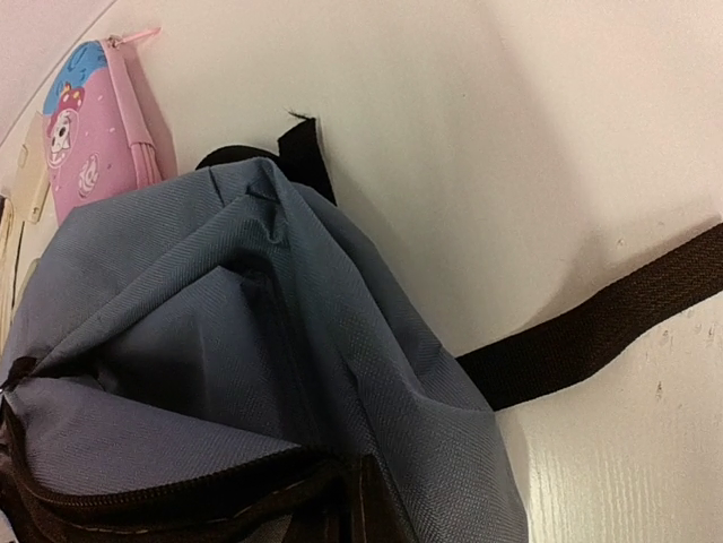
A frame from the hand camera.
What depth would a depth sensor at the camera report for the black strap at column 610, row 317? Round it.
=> 5 inches
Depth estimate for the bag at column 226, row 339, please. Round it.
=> 6 inches
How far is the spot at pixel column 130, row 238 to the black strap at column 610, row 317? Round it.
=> 8 inches
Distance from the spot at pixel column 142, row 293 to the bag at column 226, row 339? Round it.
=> 2 inches
